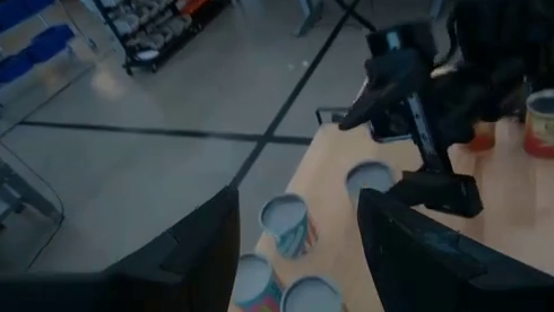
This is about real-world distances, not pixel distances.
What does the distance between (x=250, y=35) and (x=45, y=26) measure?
309.9cm

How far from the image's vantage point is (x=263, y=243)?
0.517 metres

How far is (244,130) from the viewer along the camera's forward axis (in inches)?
105.13

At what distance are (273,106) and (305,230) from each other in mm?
2367

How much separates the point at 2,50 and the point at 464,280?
5847 millimetres

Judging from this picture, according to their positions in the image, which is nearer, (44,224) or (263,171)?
(263,171)

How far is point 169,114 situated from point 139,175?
0.768 metres

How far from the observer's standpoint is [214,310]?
7.6cm

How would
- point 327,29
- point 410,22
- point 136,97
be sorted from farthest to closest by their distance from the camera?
1. point 136,97
2. point 327,29
3. point 410,22

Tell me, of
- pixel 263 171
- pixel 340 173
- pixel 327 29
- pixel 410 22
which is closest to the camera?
pixel 410 22

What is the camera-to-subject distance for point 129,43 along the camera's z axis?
414.6 cm

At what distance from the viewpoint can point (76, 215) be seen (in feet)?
8.329

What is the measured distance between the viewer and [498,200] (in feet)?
2.005

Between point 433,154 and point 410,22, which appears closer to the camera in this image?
point 410,22

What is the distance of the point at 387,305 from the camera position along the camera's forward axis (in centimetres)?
9.0

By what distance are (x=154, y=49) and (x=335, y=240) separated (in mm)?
4244

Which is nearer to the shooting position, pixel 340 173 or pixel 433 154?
pixel 433 154

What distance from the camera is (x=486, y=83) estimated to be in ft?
1.062

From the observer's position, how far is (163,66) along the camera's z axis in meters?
4.205

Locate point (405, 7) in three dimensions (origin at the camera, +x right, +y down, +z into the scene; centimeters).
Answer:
(115.9, -134.5, 326.3)

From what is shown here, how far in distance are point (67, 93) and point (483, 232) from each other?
509.0 centimetres

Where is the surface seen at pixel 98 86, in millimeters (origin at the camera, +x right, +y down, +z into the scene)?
(-2162, -845, 4376)

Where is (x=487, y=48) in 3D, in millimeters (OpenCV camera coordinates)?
(192, -99, 330)
